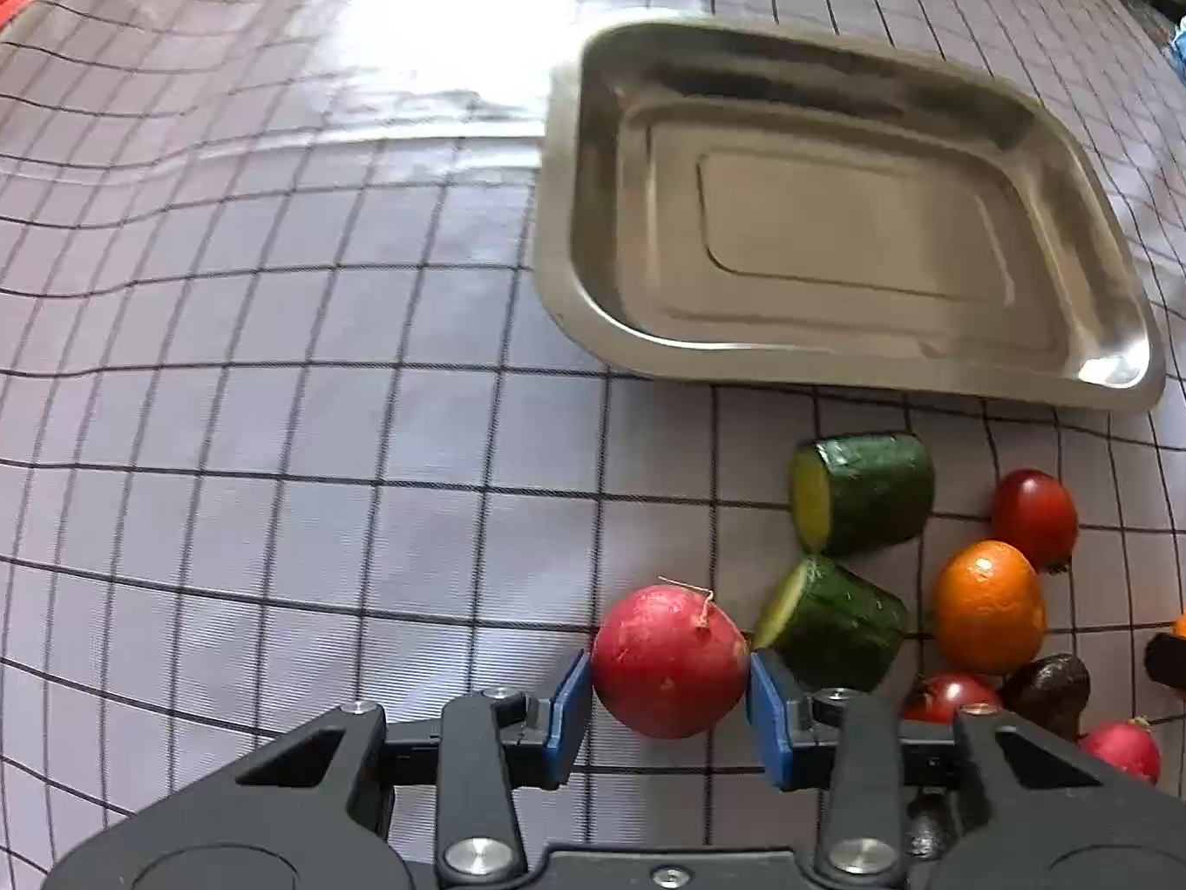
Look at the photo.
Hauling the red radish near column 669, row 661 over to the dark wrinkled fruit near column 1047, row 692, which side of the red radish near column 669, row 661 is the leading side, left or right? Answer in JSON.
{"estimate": "right"}
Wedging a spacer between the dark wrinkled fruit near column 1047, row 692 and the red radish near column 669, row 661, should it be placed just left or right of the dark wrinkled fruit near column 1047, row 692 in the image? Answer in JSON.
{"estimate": "left"}
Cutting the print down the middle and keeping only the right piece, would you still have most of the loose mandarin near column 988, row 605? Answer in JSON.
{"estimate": "yes"}
